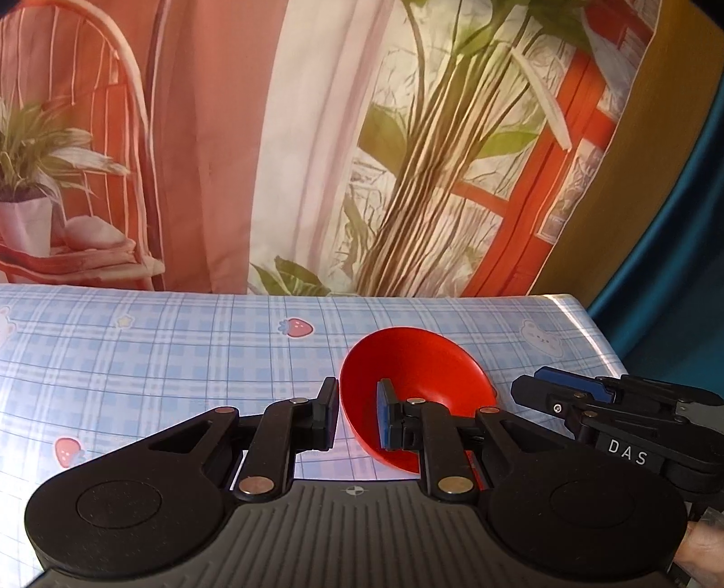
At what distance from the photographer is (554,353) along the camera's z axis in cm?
36.6

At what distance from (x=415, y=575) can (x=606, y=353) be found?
1.665 ft

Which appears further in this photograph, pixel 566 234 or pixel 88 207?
pixel 566 234

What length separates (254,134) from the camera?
288 millimetres

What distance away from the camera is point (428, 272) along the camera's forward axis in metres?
0.442

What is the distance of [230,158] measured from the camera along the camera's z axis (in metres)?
0.302

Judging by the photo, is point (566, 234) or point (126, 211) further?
point (566, 234)

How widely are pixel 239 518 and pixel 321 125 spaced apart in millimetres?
321

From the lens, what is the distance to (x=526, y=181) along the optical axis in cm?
35.0

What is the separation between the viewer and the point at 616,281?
1.706 ft

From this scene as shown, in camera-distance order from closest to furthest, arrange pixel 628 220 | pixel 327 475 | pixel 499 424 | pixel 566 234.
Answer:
pixel 499 424 → pixel 327 475 → pixel 566 234 → pixel 628 220

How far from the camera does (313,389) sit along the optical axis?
0.266 meters

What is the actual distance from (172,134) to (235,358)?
0.743ft

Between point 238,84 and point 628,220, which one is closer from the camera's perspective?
point 238,84

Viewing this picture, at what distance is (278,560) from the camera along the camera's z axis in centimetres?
4.0

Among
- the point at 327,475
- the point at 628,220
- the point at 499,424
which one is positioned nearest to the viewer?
the point at 499,424

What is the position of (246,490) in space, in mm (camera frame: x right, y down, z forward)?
(-21, 36, 56)

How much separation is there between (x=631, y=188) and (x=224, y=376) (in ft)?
2.110

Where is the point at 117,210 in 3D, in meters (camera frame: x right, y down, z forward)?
(-0.276, -0.109, 0.311)

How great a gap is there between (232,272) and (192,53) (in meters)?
0.270

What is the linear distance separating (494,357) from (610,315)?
0.421 m

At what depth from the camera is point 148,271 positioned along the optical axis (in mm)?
382

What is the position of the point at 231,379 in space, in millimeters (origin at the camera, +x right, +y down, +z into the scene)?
(-99, 60, 253)
